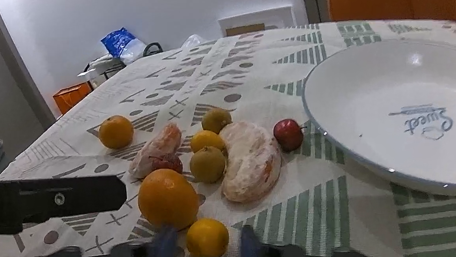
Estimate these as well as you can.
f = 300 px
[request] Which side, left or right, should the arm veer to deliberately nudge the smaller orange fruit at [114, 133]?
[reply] Left
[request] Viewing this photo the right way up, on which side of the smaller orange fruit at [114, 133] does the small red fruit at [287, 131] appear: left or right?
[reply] Right
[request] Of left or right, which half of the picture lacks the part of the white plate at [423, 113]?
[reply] Left
